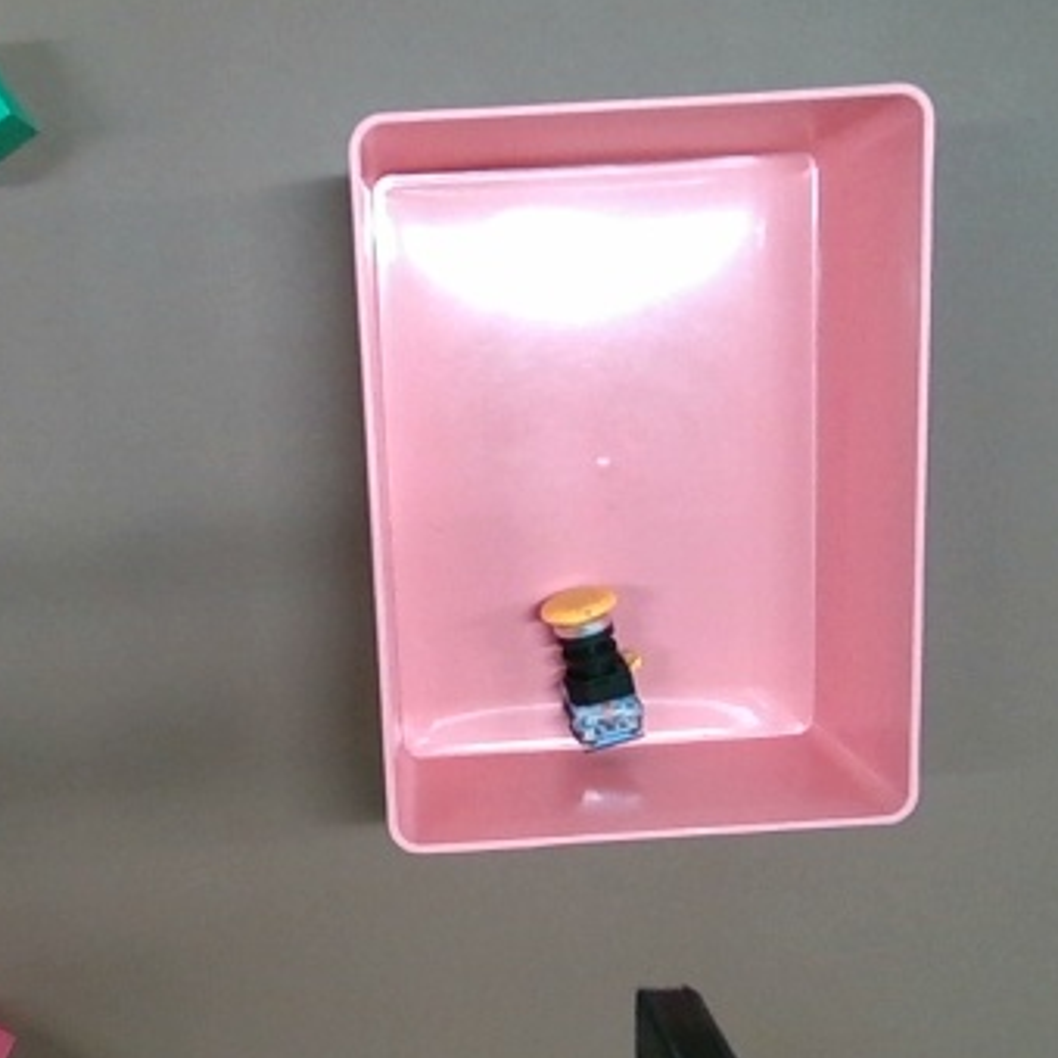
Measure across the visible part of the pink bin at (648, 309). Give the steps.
Actual size ≈ 31.8 cm
Opposite edges: (640, 105), (680, 832)
Size in pixels = √((680 − 640)² + (832 − 105)²) = 728 px
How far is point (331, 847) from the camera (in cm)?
64.9
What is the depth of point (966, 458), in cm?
60.8
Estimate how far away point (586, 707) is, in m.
0.609
